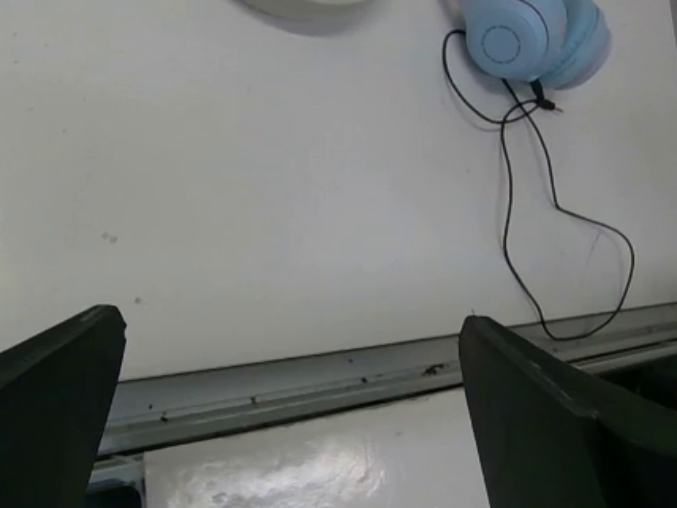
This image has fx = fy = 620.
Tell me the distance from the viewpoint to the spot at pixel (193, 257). 38.8 cm
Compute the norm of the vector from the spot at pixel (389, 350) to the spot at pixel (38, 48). 30.8 cm
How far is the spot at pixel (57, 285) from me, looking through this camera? 34.0 cm
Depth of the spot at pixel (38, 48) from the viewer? 34.9 cm
